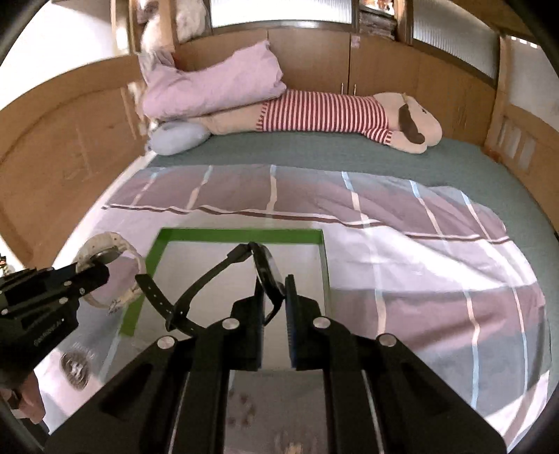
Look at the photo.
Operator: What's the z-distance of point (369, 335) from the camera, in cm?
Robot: roughly 26.3 cm
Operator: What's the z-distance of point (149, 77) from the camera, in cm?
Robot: roughly 59.1 cm
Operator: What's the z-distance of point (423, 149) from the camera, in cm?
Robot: roughly 65.5 cm
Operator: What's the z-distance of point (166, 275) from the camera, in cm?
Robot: roughly 32.8 cm
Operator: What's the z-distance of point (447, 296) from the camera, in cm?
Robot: roughly 28.5 cm
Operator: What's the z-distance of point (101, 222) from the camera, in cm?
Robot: roughly 46.9 cm
